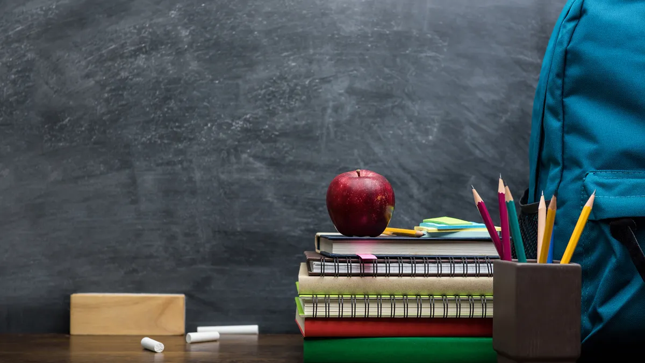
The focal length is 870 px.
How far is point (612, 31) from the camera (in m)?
0.96
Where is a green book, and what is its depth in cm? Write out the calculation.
Location: (399, 350)
Endpoints: (302, 348), (494, 350)
Size in the image = √((494 − 302)² + (350 − 348)²) = 192 px
True size ≈ 20.3 cm
Depth = focal length × true size / size in the image = 870 × 20.3 / 192 = 92.0 cm
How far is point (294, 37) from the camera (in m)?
1.18
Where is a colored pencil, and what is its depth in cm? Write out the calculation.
Location: (503, 221)
Endpoints: (499, 174), (507, 260)
Size in the image = √((507 − 499)² + (260 − 174)²) = 86 px
True size ≈ 8.3 cm
Depth = focal length × true size / size in the image = 870 × 8.3 / 86 = 84.0 cm
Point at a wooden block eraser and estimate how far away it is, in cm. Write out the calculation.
Location: (126, 314)
Endpoints: (70, 314), (184, 315)
Size in the image = √((184 − 70)² + (315 − 314)²) = 114 px
True size ≈ 14.8 cm
Depth = focal length × true size / size in the image = 870 × 14.8 / 114 = 112.9 cm
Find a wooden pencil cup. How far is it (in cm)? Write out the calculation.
Location: (536, 311)
Endpoints: (532, 260), (539, 362)
Size in the image = √((539 − 532)² + (362 − 260)²) = 102 px
True size ≈ 9.4 cm
Depth = focal length × true size / size in the image = 870 × 9.4 / 102 = 80.2 cm
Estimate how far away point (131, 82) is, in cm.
116.7
